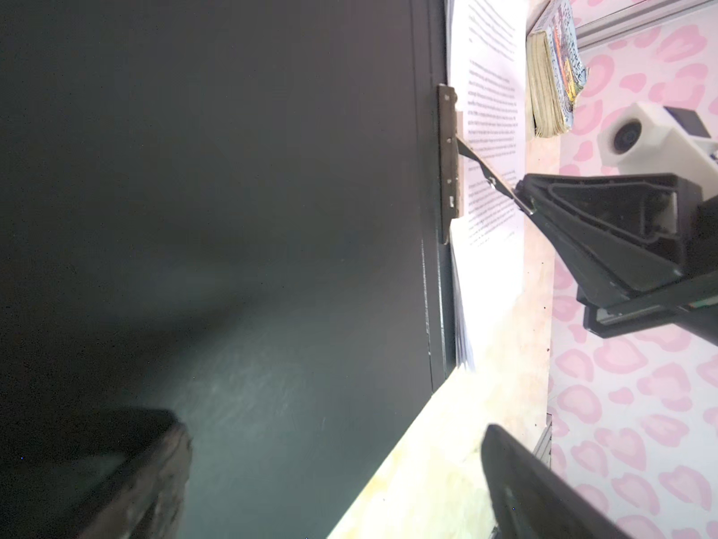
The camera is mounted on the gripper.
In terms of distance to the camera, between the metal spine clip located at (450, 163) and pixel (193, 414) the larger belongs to the metal spine clip located at (450, 163).
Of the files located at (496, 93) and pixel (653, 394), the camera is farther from pixel (653, 394).
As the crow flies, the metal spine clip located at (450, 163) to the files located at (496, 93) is 145 mm.
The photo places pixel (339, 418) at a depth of 153 mm.
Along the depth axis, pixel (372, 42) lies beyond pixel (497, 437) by 64 mm.
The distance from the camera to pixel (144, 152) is 82 mm.
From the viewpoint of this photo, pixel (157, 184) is 85 mm away.
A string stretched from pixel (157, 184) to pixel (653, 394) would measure 834 mm.
